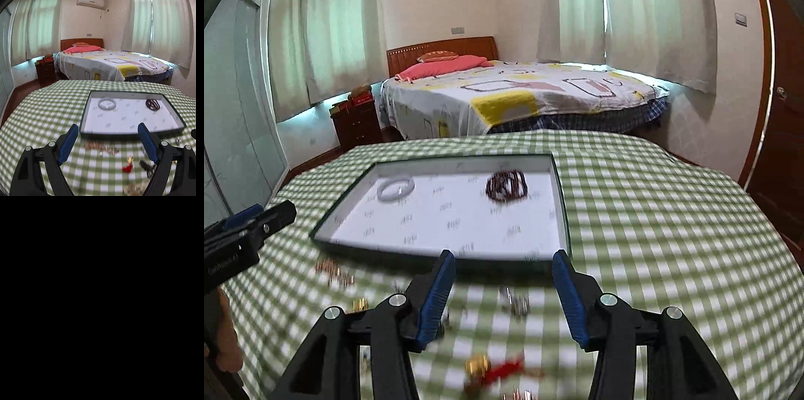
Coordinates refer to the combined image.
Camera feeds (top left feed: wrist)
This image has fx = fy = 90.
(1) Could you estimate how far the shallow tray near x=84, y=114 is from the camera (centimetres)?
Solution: Roughly 27.1 cm.
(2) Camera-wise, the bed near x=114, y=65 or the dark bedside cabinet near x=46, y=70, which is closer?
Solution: Going with the bed.
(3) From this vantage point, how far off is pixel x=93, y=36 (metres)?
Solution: Close to 2.418 m.
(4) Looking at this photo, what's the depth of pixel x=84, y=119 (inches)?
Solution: Maybe 10.6 in.
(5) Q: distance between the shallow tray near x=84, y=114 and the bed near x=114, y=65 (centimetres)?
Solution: About 50.7 cm.
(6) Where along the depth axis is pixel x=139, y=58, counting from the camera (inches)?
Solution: Its depth is about 49.0 in.
